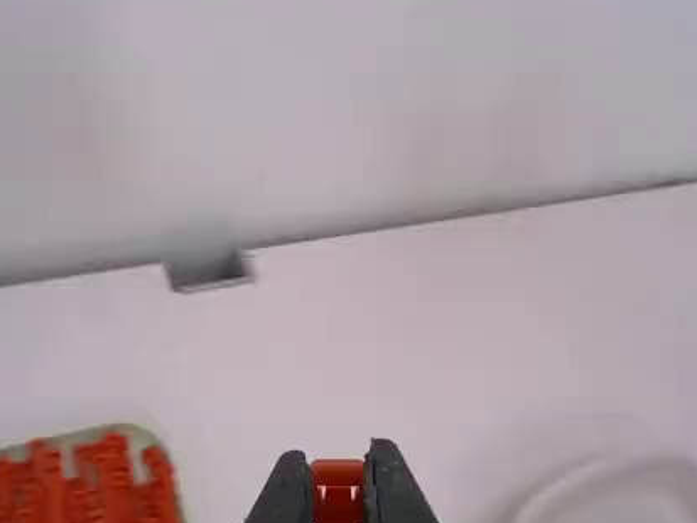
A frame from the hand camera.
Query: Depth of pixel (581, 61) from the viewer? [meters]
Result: 0.537 meters
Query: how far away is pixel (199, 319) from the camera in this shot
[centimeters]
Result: 46.7 centimeters
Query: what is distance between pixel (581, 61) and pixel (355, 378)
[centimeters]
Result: 31.6 centimeters
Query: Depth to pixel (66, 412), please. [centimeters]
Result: 39.8 centimeters
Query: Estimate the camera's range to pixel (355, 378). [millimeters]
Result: 473 millimeters
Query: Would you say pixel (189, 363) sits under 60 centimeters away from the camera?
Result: Yes
